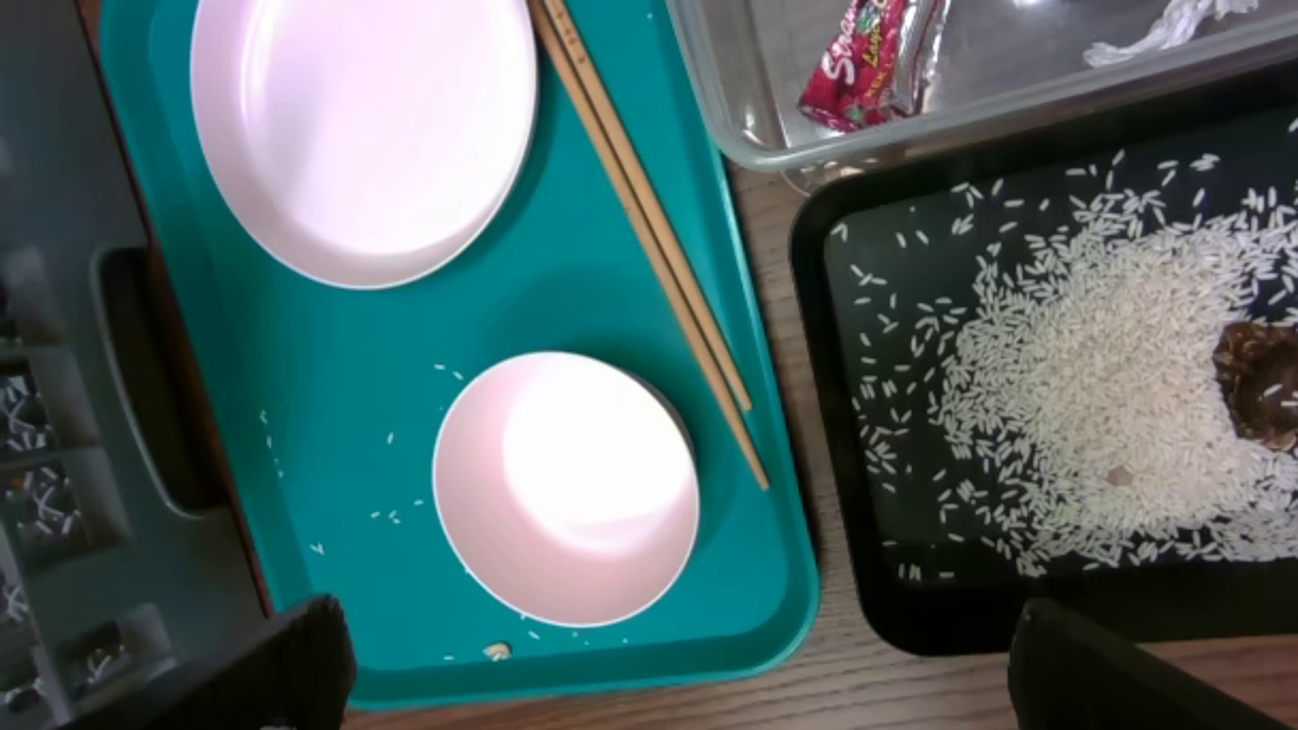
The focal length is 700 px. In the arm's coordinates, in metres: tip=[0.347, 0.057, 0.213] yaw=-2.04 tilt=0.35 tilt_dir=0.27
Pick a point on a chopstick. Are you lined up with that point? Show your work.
Chopstick: pixel (667, 276)
Where the gripper would land: (799, 381)
Gap right in the image ~ -0.058 m
Gap up in the image ~ 0.044 m
Image right, in the arm's axes = (cos(yaw), sin(yaw)) = (cos(-2.04), sin(-2.04)) = (-0.452, -0.892)
Image up, in the arm's axes = (-sin(yaw), cos(yaw)) = (0.892, -0.452)
Move = gap right * image right + gap up * image up = -0.058 * (-0.452, -0.892) + 0.044 * (0.892, -0.452) = (0.065, 0.032) m
Goal = tip + move = (0.347, 0.057) + (0.065, 0.032) = (0.412, 0.089) m
Length of the move = sqrt(0.065**2 + 0.032**2) = 0.072 m
Lined up (within 0.02 m)? 0.072 >= 0.02, so no
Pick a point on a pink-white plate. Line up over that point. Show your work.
Pink-white plate: pixel (562, 462)
Where the gripper would land: (799, 381)
Gap right in the image ~ -0.111 m
Gap up in the image ~ -0.045 m
Image right, in the arm's axes = (cos(yaw), sin(yaw)) = (cos(-2.04), sin(-2.04)) = (-0.452, -0.892)
Image up, in the arm's axes = (-sin(yaw), cos(yaw)) = (0.892, -0.452)
Move = gap right * image right + gap up * image up = -0.111 * (-0.452, -0.892) + (-0.045) * (0.892, -0.452) = (0.010, 0.119) m
Goal = tip + move = (0.347, 0.057) + (0.010, 0.119) = (0.357, 0.176) m
Length of the move = sqrt(0.010**2 + 0.119**2) = 0.119 m
Already lined up (within 0.02 m)? 0.119 >= 0.02, so no
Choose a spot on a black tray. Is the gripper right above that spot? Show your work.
Black tray: pixel (1160, 600)
Where the gripper would land: (799, 381)
Gap right in the image ~ 0.145 m
Gap up in the image ~ -0.079 m
Image right, in the arm's axes = (cos(yaw), sin(yaw)) = (cos(-2.04), sin(-2.04)) = (-0.452, -0.892)
Image up, in the arm's axes = (-sin(yaw), cos(yaw)) = (0.892, -0.452)
Move = gap right * image right + gap up * image up = 0.145 * (-0.452, -0.892) + (-0.079) * (0.892, -0.452) = (-0.136, -0.094) m
Goal = tip + move = (0.347, 0.057) + (-0.136, -0.094) = (0.211, -0.037) m
Length of the move = sqrt((-0.136)**2 + (-0.094)**2) = 0.165 m
Lined up (within 0.02 m)? 0.165 >= 0.02, so no
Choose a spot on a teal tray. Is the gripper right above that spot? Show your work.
Teal tray: pixel (321, 355)
Where the gripper would land: (799, 381)
Gap right in the image ~ -0.249 m
Gap up in the image ~ 0.000 m
Image right, in the arm's axes = (cos(yaw), sin(yaw)) = (cos(-2.04), sin(-2.04)) = (-0.452, -0.892)
Image up, in the arm's axes = (-sin(yaw), cos(yaw)) = (0.892, -0.452)
Move = gap right * image right + gap up * image up = -0.249 * (-0.452, -0.892) + 0.000 * (0.892, -0.452) = (0.113, 0.222) m
Goal = tip + move = (0.347, 0.057) + (0.113, 0.222) = (0.460, 0.279) m
Length of the move = sqrt(0.113**2 + 0.222**2) = 0.249 m
Lined up (within 0.02 m)? 0.249 >= 0.02, so no
